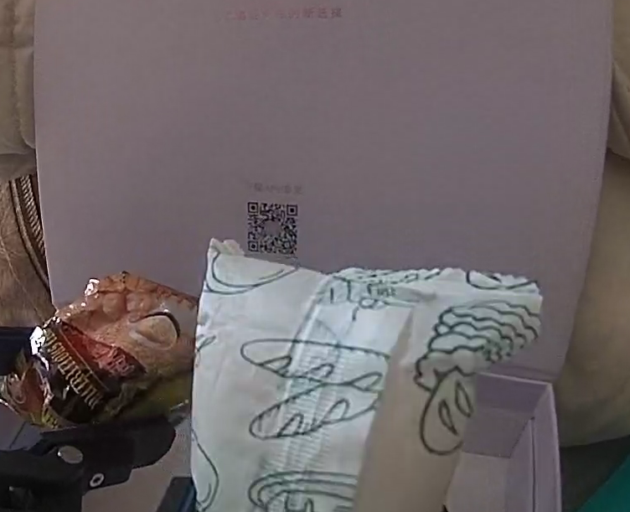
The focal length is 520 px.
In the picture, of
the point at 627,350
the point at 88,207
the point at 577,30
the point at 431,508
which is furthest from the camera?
the point at 88,207

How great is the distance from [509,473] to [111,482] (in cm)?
15.7

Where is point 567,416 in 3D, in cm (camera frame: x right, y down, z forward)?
(10.4, 6.1, 18.5)

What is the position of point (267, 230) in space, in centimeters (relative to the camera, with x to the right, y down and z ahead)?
(-1.7, -0.9, 18.5)

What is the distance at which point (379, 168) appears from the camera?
0.557 feet

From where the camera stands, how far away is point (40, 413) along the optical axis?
0.15 metres

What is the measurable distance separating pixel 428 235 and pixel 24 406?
0.15 metres

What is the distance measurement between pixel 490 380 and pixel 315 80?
0.12 meters

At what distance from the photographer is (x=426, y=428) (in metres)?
0.08

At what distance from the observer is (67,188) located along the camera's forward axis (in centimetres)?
20.3

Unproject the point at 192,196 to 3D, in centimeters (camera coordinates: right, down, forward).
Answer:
(-4.5, -2.3, 18.9)

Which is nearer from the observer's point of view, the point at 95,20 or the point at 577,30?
the point at 577,30

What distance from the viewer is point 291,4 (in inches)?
6.38

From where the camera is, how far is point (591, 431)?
0.624ft

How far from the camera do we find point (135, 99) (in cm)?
18.4

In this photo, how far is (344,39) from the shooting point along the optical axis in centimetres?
16.1

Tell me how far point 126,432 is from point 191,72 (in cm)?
12.6

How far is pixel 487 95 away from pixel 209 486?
13.9 cm

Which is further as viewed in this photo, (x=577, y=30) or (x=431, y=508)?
(x=577, y=30)

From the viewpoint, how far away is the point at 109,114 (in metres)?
0.19

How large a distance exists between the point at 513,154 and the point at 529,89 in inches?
0.89

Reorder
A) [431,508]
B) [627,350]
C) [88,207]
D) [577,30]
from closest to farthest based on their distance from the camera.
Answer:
1. [431,508]
2. [577,30]
3. [627,350]
4. [88,207]
